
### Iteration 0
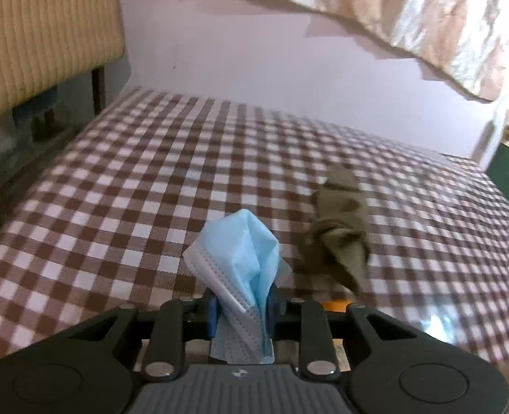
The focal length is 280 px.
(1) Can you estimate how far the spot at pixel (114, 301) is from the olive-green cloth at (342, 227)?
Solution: It comes to 5.7 in.

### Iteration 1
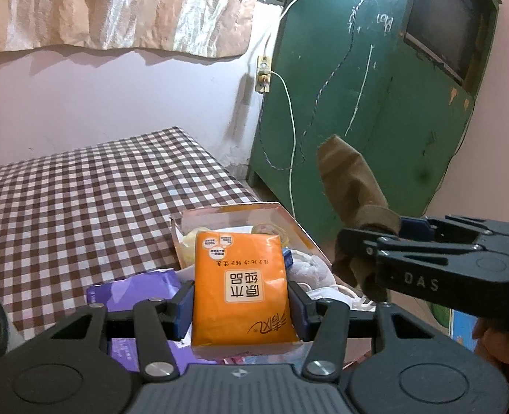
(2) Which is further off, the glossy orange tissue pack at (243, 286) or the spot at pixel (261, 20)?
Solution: The spot at pixel (261, 20), it's more distant.
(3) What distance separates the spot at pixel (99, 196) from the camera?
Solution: The camera is 13.7 in from the spot at pixel (99, 196).
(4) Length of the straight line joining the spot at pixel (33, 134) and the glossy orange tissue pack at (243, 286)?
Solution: Somewhere around 37.6 in.
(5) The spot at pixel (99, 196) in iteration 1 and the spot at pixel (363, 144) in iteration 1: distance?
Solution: I'd say 25.0 in.
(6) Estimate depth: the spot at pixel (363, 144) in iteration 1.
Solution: The spot at pixel (363, 144) in iteration 1 sits about 26.7 in away.
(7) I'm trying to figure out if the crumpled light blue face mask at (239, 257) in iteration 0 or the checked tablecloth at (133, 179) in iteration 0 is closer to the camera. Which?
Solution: It's the crumpled light blue face mask.
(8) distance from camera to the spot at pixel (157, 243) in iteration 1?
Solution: Depth: 12.1 in.
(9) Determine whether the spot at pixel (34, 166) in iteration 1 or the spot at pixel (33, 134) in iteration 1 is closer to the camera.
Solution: Should be the spot at pixel (34, 166) in iteration 1.
